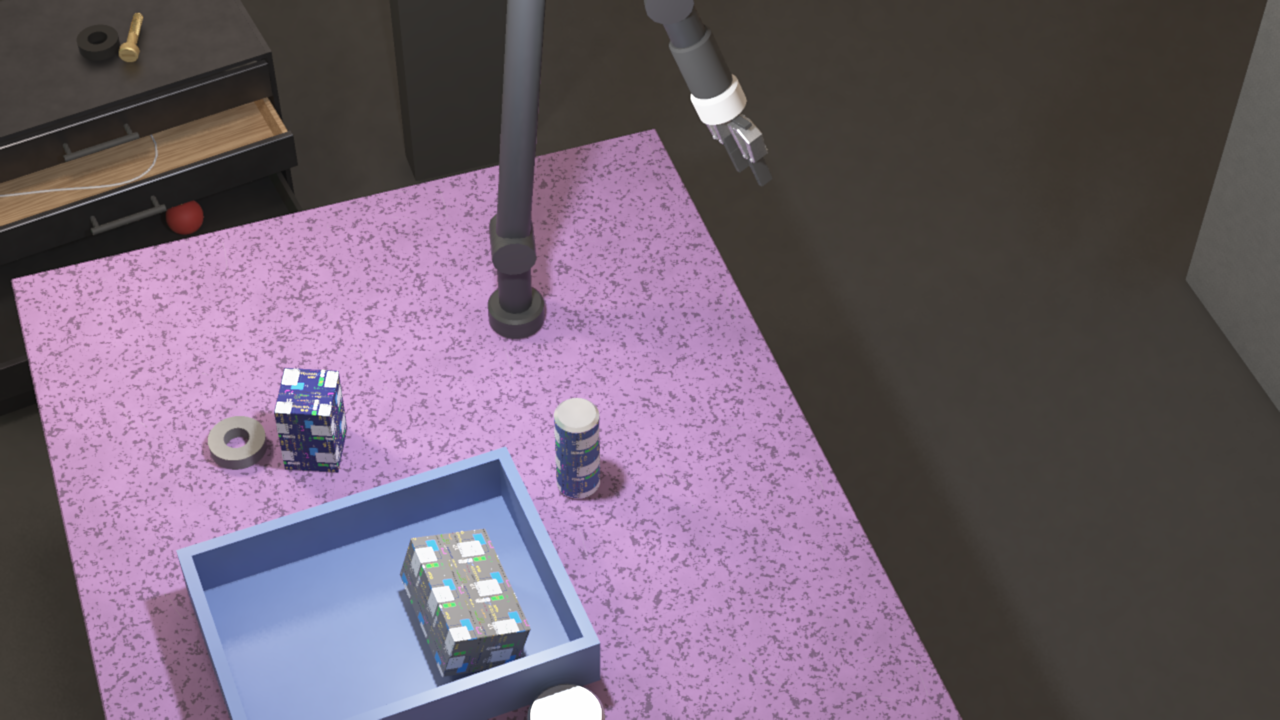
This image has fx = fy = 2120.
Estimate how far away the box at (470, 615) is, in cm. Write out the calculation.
Real span ≈ 16.5 cm
Edges: (437, 535), (492, 667)
Span in the image = √((492 - 437)² + (667 - 535)²) = 143 px
Distance = focal length · real span / span in the image = 2120 · 16.5 / 143 = 244.6 cm
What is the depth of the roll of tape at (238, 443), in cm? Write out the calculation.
Real span ≈ 7.1 cm
Edges: (208, 443), (266, 443)
Span in the image = 266 - 208 = 58 px
Distance = focal length · real span / span in the image = 2120 · 7.1 / 58 = 259.5 cm
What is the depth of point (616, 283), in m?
2.797
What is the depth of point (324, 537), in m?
2.483
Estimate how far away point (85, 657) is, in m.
3.138
